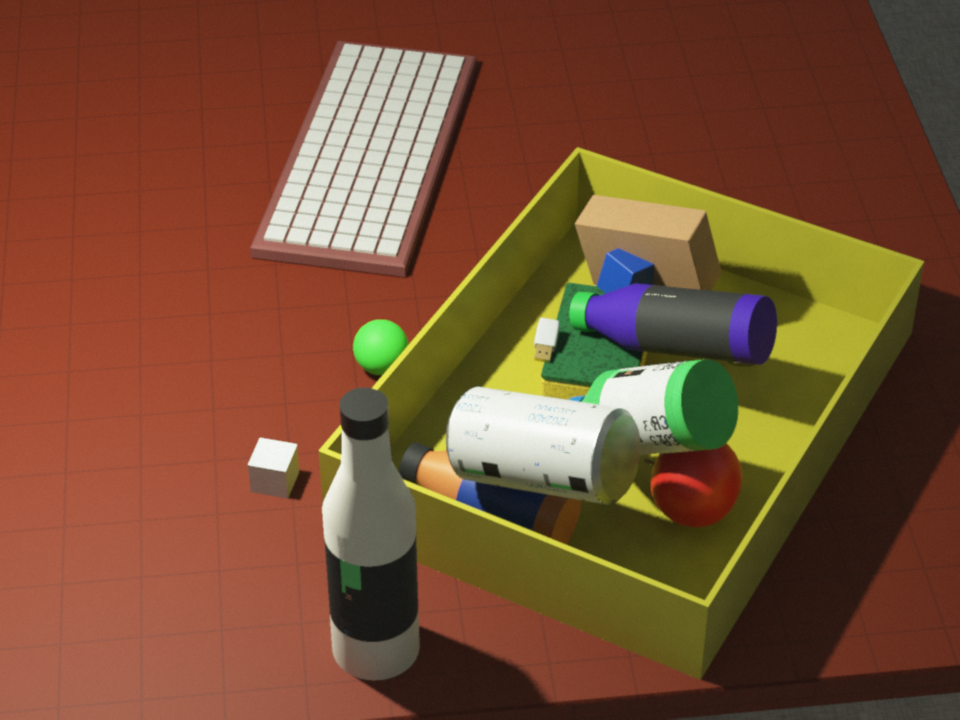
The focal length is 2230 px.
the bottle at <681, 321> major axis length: 0.16m
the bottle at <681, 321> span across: 0.05m
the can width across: 0.06m
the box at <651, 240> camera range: 1.70m
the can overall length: 0.13m
